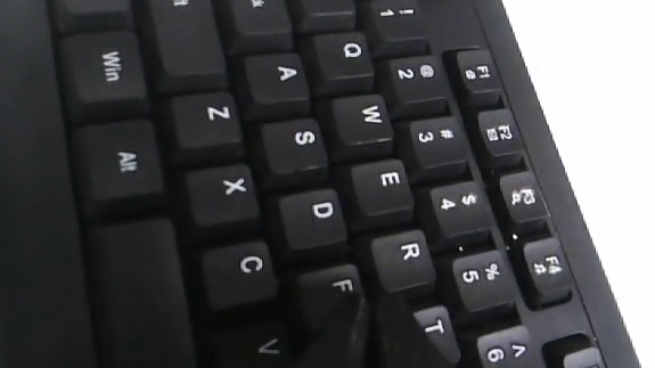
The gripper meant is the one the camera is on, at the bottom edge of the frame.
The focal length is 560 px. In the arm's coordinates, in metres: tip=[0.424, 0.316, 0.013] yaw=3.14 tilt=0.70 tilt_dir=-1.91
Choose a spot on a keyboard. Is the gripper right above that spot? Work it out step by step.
Keyboard: pixel (239, 137)
Spot straight below the gripper: (362, 366)
Error right in the image ≈ -0.031 m
Error up in the image ≈ 0.053 m
Image right, in the arm's axes = (cos(yaw), sin(yaw)) = (cos(3.14), sin(3.14)) = (-1.000, 0.002)
Image up, in the arm's axes = (-sin(yaw), cos(yaw)) = (-0.002, -1.000)
Move = error right × image right + error up × image up = -0.031 × (-1.000, 0.002) + 0.053 × (-0.002, -1.000) = (0.031, -0.053) m
New position = tip + move = (0.424, 0.316) + (0.031, -0.053) = (0.455, 0.263) m
Length of the move = √(0.031² + (-0.053)²) = 0.061 m
Lined up (within 0.02 m)? 0.061 ≥ 0.02, so no
